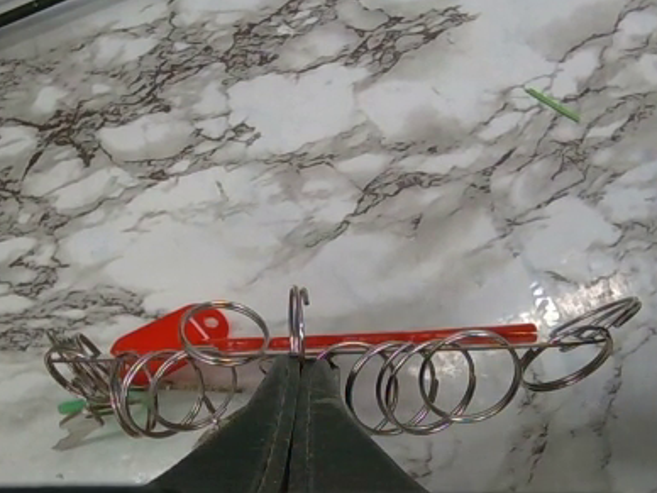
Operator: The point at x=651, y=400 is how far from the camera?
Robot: About 26.2 centimeters.
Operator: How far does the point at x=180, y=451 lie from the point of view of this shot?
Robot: 24.4 centimeters from the camera.
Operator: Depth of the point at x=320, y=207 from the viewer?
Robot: Roughly 28.6 centimeters from the viewpoint.
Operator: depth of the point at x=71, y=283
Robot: Roughly 26.8 centimeters from the viewpoint.
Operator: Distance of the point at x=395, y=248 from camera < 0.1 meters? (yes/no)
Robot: no
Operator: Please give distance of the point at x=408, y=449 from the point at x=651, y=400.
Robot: roughly 10.1 centimeters
